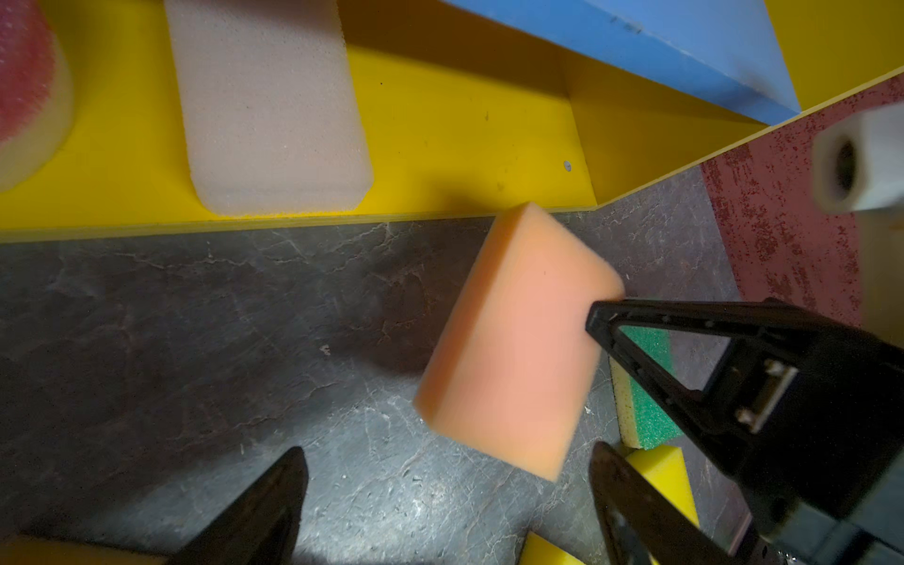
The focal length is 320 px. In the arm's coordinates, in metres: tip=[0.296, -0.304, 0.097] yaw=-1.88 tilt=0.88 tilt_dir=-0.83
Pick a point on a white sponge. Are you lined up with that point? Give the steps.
White sponge: pixel (274, 132)
Spot straight below the gripper: (360, 425)
Offset right in the picture ~ -0.056 m
Offset up in the picture ~ 0.117 m
Picture right, in the arm's axes = (cos(yaw), sin(yaw)) = (cos(-1.88), sin(-1.88)) = (-0.304, -0.953)
Picture up, in the arm's axes = (-sin(yaw), cos(yaw)) = (0.953, -0.304)
Move = offset right * picture right + offset up * picture up = -0.056 * (-0.304, -0.953) + 0.117 * (0.953, -0.304) = (0.129, 0.018) m
New position = tip + move = (0.296, -0.304) + (0.129, 0.018) = (0.425, -0.286) m
Length of the move = sqrt(0.129**2 + 0.018**2) = 0.130 m
Lined up (within 0.02 m)? 0.130 >= 0.02, so no
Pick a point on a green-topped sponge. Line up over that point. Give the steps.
Green-topped sponge: pixel (648, 428)
Spot straight below the gripper: (360, 425)
Offset right in the picture ~ 0.233 m
Offset up in the picture ~ -0.018 m
Picture right, in the arm's axes = (cos(yaw), sin(yaw)) = (cos(-1.88), sin(-1.88)) = (-0.304, -0.953)
Picture up, in the arm's axes = (-sin(yaw), cos(yaw)) = (0.953, -0.304)
Move = offset right * picture right + offset up * picture up = 0.233 * (-0.304, -0.953) + (-0.018) * (0.953, -0.304) = (-0.088, -0.217) m
New position = tip + move = (0.296, -0.304) + (-0.088, -0.217) = (0.208, -0.521) m
Length of the move = sqrt((-0.088)**2 + (-0.217)**2) = 0.234 m
Lined up already (within 0.02 m)? 0.234 >= 0.02, so no
